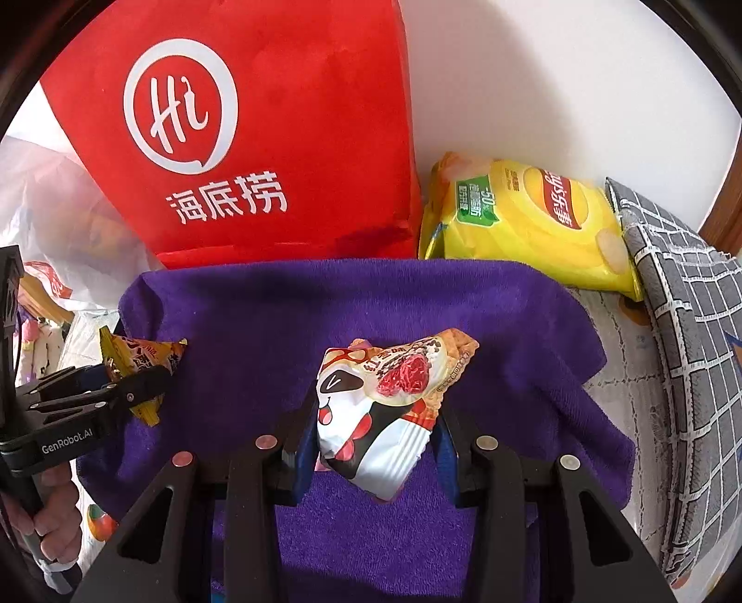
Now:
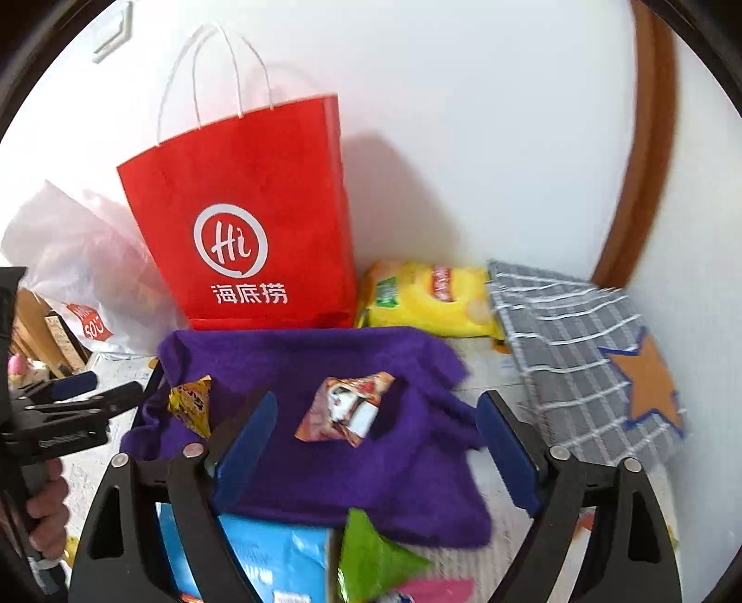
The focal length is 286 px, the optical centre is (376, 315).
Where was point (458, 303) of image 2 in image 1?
[586, 233]
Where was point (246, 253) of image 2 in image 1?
[201, 122]
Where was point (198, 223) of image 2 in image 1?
[127, 91]
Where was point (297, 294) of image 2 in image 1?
[305, 191]
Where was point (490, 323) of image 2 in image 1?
[627, 272]
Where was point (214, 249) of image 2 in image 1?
[155, 130]
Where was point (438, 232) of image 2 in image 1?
[543, 123]
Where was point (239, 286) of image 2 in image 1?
[204, 190]
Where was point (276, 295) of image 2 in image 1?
[266, 196]
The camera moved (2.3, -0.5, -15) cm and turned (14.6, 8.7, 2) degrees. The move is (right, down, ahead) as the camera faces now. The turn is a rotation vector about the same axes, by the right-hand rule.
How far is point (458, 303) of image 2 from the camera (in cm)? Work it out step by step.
In image 1: (586, 233)
Lens distortion: too large to triangulate
Depth ≈ 34.3 cm
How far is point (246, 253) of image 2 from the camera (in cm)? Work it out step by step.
In image 1: (201, 122)
Lens distortion: too large to triangulate
Depth ≈ 25.2 cm
